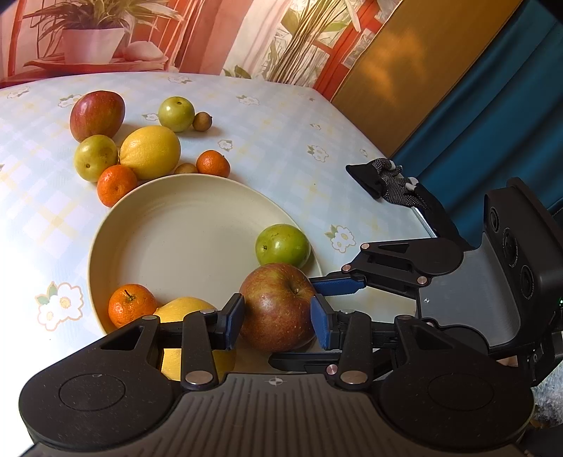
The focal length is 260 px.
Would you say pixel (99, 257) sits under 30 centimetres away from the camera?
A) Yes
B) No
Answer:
A)
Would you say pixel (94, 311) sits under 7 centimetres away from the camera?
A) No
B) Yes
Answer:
A)
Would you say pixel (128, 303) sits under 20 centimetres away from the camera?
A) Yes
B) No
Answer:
A)
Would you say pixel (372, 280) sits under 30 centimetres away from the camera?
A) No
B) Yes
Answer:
B)
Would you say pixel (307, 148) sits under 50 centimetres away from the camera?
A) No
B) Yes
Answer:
B)
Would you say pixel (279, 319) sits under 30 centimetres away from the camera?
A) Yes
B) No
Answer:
A)
